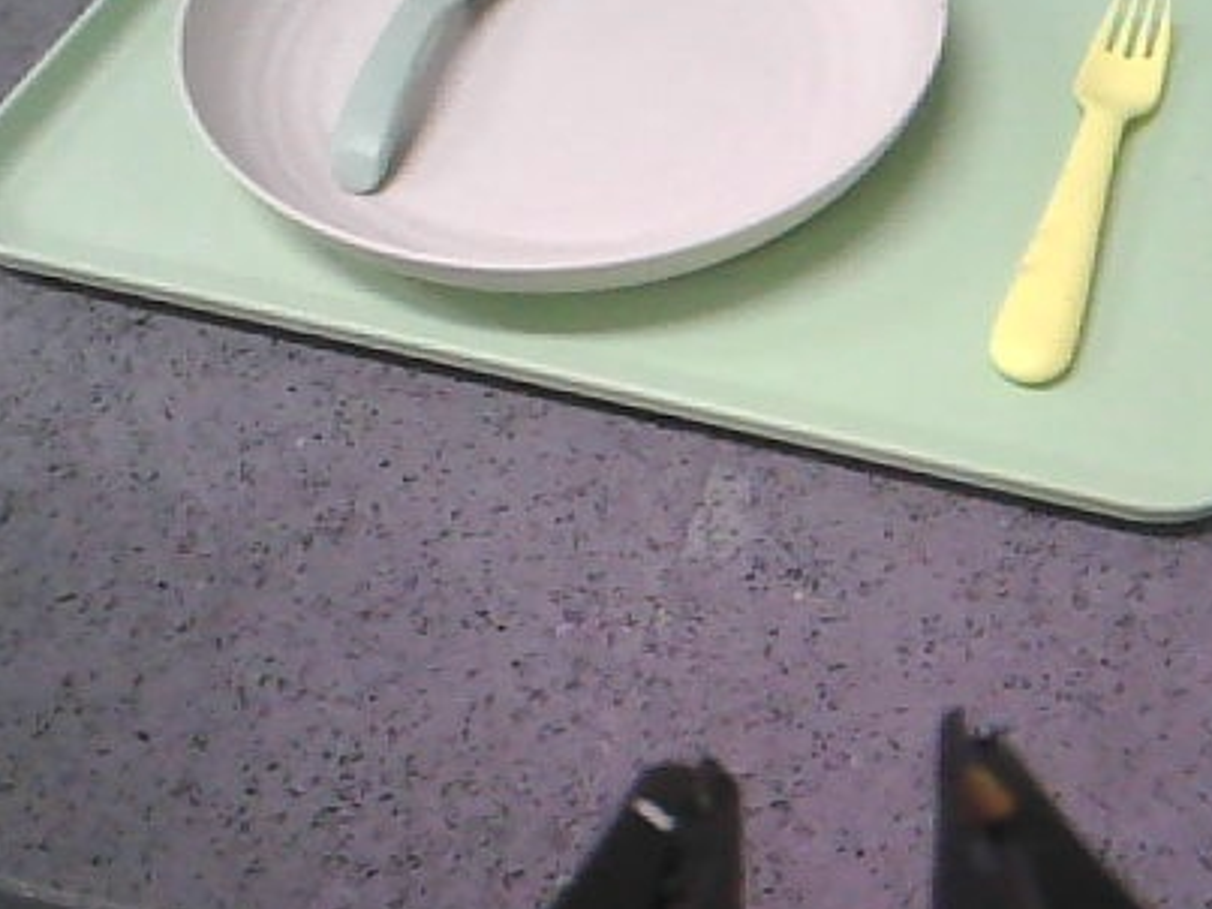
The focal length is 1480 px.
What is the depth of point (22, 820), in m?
0.318
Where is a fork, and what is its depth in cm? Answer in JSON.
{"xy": [1123, 73], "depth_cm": 45.1}
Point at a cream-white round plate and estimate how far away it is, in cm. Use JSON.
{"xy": [714, 34], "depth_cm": 46.9}
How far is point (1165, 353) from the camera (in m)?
0.391
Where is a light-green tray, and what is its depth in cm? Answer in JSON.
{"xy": [834, 341], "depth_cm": 39.5}
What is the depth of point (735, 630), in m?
0.344
